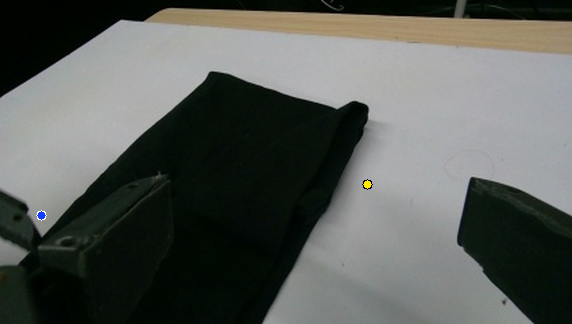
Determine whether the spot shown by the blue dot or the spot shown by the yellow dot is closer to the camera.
the spot shown by the yellow dot
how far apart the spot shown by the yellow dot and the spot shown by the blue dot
28.9 cm
